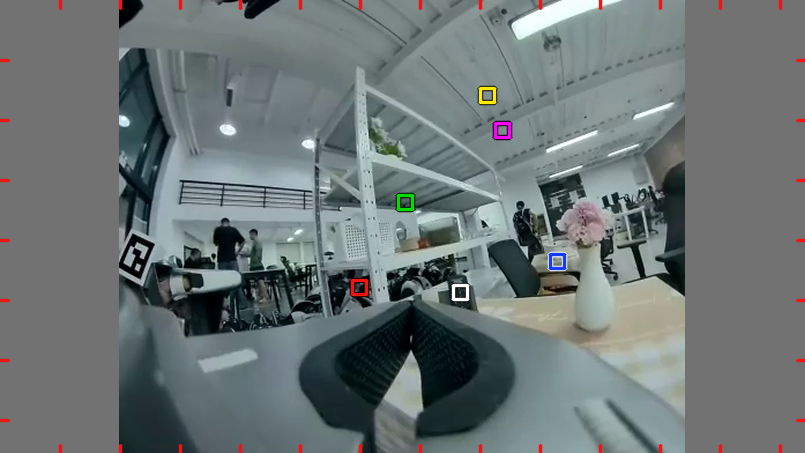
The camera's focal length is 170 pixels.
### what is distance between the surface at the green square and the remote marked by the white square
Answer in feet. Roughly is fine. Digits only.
4

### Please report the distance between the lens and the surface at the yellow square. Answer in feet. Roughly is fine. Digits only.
6

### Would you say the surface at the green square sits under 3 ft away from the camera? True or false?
false

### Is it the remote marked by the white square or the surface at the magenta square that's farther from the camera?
surface at the magenta square

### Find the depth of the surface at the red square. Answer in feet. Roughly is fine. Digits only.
6

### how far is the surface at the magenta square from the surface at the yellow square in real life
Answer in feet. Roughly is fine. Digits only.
4

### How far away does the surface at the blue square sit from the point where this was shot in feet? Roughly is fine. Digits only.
4

